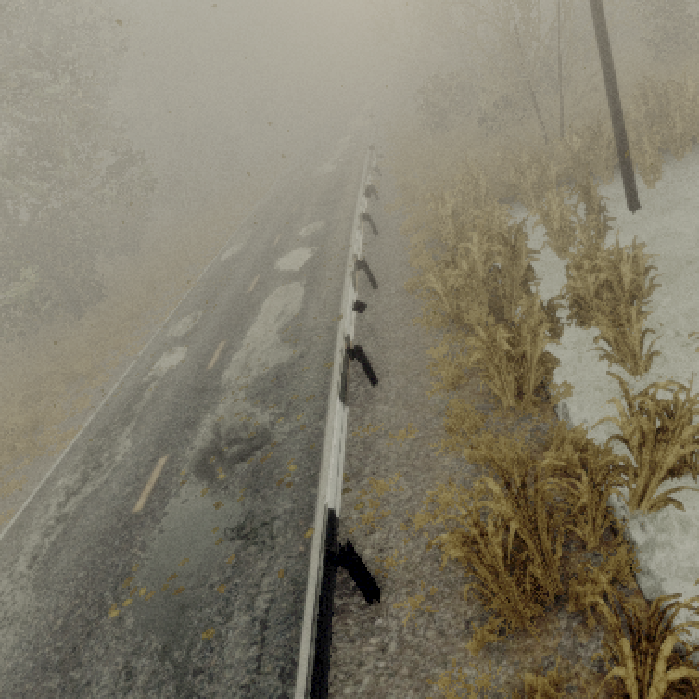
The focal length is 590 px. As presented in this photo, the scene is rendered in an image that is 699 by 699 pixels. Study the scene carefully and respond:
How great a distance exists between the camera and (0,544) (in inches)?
506

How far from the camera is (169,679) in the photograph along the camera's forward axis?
7.60m

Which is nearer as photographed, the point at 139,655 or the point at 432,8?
the point at 139,655

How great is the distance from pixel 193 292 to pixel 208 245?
895cm

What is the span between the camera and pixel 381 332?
45.0 ft

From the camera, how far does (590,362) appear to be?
32.9 feet

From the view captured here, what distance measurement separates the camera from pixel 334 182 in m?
31.5

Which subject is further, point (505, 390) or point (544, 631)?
point (505, 390)

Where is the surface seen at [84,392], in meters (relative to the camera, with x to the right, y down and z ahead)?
(-7.95, 1.21, 19.58)

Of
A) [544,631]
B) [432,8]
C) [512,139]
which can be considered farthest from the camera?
[432,8]

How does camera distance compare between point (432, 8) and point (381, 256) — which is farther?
point (432, 8)

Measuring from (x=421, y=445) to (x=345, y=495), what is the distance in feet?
4.57

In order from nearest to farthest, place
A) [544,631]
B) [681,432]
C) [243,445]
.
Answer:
[544,631] < [681,432] < [243,445]

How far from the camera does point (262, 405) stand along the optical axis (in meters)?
12.7

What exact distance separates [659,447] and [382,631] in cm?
377

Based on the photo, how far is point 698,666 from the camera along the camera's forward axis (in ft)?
16.5

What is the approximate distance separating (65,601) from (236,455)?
10.7 feet

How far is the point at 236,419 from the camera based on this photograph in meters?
12.6

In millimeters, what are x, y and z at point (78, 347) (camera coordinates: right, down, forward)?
(-9886, -185, 23736)

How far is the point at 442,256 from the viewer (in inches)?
602
